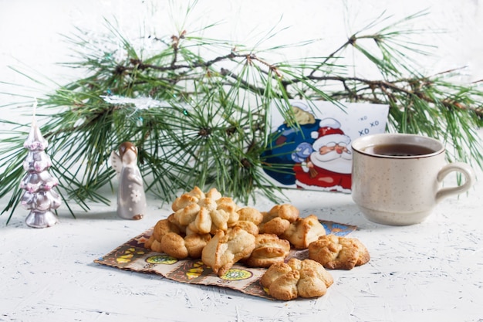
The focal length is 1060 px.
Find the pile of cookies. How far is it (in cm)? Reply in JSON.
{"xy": [255, 242], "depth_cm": 98.5}
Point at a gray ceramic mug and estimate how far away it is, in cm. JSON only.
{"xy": [401, 177], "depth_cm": 104.2}
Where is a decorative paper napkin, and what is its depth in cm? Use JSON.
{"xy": [196, 266], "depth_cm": 97.8}
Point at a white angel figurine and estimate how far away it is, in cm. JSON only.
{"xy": [129, 183], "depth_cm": 108.2}
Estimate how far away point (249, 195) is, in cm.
116.3
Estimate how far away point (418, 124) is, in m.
1.164
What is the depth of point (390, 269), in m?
0.974
